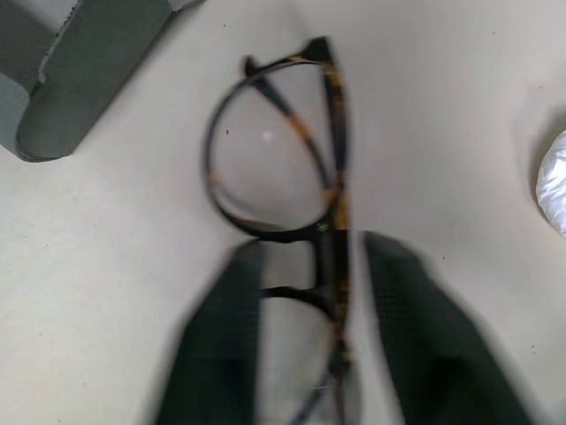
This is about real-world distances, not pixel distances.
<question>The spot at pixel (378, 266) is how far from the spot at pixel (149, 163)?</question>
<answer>7.9 cm</answer>
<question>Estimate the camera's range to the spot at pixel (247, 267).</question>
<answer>8.2 cm</answer>
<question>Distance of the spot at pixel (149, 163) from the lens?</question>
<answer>11.4 cm</answer>
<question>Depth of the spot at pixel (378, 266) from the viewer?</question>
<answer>8.5 cm</answer>
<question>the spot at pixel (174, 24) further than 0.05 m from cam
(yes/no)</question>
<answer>yes</answer>
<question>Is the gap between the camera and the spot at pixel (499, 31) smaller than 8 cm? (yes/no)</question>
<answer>no</answer>
